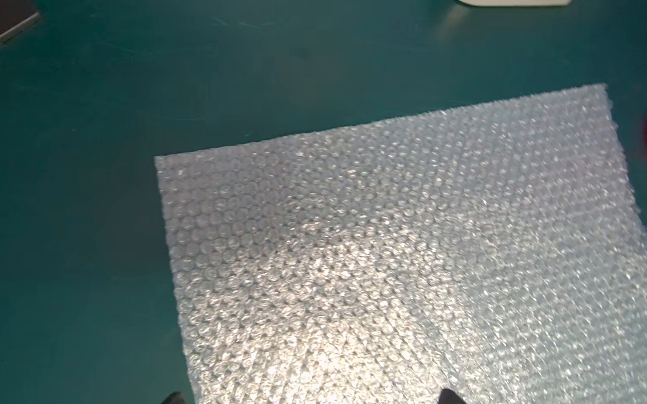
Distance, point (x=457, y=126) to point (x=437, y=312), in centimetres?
15 centimetres

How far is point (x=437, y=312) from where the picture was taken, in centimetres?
Close to 23 centimetres.

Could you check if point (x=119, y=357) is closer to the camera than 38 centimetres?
Yes

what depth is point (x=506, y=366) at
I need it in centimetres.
Its depth is about 24 centimetres.

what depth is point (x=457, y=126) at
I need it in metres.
Maybe 0.26 metres.

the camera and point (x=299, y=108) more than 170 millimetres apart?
Yes

